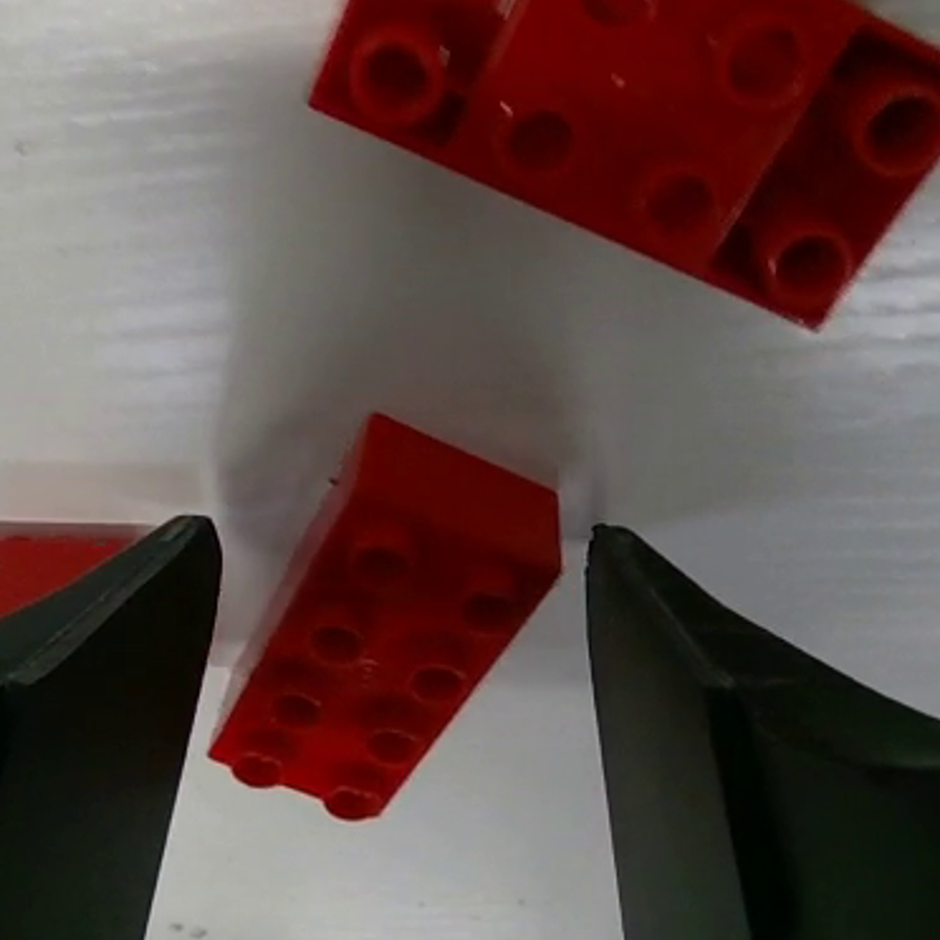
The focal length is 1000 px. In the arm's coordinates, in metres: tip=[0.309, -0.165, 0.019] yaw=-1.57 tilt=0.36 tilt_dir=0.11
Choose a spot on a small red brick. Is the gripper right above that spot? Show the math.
Small red brick: at (395, 632)
Spot straight below the gripper: (389, 544)
Gap right in the image ~ 0.002 m
Gap up in the image ~ -0.006 m
Image right, in the arm's axes = (cos(yaw), sin(yaw)) = (cos(-1.57), sin(-1.57)) = (0.001, -1.000)
Image up, in the arm's axes = (-sin(yaw), cos(yaw)) = (1.000, 0.001)
Move = gap right * image right + gap up * image up = 0.002 * (0.001, -1.000) + (-0.006) * (1.000, 0.001) = (-0.006, -0.002) m
Target = tip + move = (0.309, -0.165) + (-0.006, -0.002) = (0.303, -0.167) m
Length of the move = sqrt((-0.006)**2 + (-0.002)**2) = 0.006 m
Lined up (within 0.02 m)? 0.006 < 0.02, so yes
